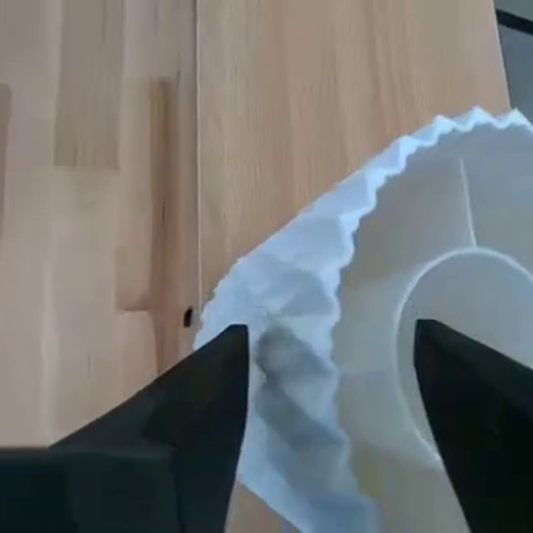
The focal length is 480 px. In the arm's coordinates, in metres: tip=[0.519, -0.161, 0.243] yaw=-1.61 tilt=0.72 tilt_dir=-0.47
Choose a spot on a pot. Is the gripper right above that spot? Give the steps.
Pot: pixel (293, 378)
Spot straight below the gripper: (181, 387)
Gap right in the image ≈ -0.012 m, after correcting for the viewing angle (in raw pixels, the point is right of the landing spot)
Gap up in the image ≈ -0.006 m
Image right, in the arm's axes = (cos(yaw), sin(yaw)) = (cos(-1.61), sin(-1.61)) = (-0.039, -0.999)
Image up, in the arm's axes = (-sin(yaw), cos(yaw)) = (0.999, -0.039)
Move = gap right × image right + gap up × image up = -0.012 × (-0.039, -0.999) + (-0.006) × (0.999, -0.039) = (-0.006, 0.012) m
New position = tip + move = (0.519, -0.161) + (-0.006, 0.012) = (0.513, -0.149) m
Length of the move = √((-0.006)² + 0.012²) = 0.013 m
Lined up (within 0.02 m)? 0.013 < 0.02, so yes
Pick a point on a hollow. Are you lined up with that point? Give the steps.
Hollow: pixel (505, 319)
Spot straight below the gripper: (181, 387)
Gap right in the image ≈ 0.083 m
Gap up in the image ≈ 0.017 m
Image right, in the arm's axes = (cos(yaw), sin(yaw)) = (cos(-1.61), sin(-1.61)) = (-0.039, -0.999)
Image up, in the arm's axes = (-sin(yaw), cos(yaw)) = (0.999, -0.039)
Move = gap right × image right + gap up × image up = 0.083 × (-0.039, -0.999) + 0.017 × (0.999, -0.039) = (0.014, -0.084) m
New position = tip + move = (0.519, -0.161) + (0.014, -0.084) = (0.533, -0.245) m
Length of the move = √(0.014² + (-0.084)²) = 0.085 m
Lined up (within 0.02 m)? 0.085 ≥ 0.02, so no
